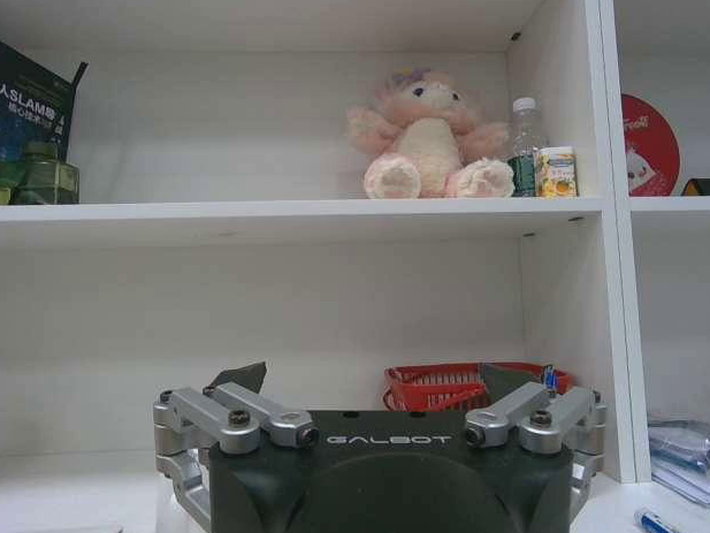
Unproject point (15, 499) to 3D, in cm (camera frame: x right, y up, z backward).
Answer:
(-41.3, -28.3, -53.9)

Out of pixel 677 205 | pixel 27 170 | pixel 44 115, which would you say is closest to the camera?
pixel 677 205

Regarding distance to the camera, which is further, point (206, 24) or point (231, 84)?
point (231, 84)

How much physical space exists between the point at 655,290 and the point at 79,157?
3.370ft

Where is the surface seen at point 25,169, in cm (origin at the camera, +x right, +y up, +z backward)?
(-46.1, 13.6, -62.2)

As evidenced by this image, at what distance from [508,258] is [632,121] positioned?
303 mm

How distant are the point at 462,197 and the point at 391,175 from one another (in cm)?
9.8

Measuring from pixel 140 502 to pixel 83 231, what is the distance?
34.3 cm

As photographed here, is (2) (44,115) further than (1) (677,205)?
Yes

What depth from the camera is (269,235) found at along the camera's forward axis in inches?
25.87

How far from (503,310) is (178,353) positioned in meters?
0.551

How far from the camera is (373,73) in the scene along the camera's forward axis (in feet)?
2.616

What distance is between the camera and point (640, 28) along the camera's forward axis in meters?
0.755

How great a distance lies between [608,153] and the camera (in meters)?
0.563

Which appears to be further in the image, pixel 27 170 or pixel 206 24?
pixel 206 24

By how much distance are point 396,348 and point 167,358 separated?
377mm

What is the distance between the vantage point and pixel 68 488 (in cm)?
56.5

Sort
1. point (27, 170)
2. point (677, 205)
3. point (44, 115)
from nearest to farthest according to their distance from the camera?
point (677, 205) < point (27, 170) < point (44, 115)

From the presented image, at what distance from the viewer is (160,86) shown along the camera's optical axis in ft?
2.512

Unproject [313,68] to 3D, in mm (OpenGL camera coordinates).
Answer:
(-73, 348, -789)

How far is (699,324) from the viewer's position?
0.806 metres

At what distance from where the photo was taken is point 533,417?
13.1 centimetres

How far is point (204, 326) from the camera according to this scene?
2.422ft
